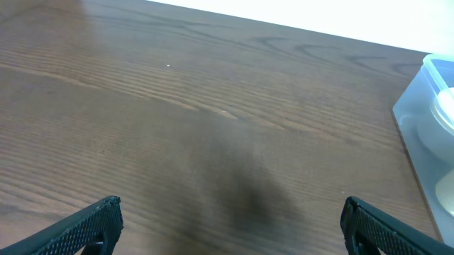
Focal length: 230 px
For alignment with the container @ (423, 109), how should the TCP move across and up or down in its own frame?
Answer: right 26.7 centimeters / down 4.3 centimeters
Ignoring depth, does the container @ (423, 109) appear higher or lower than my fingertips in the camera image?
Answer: higher
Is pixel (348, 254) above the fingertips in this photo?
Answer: no
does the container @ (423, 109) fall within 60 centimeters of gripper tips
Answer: yes
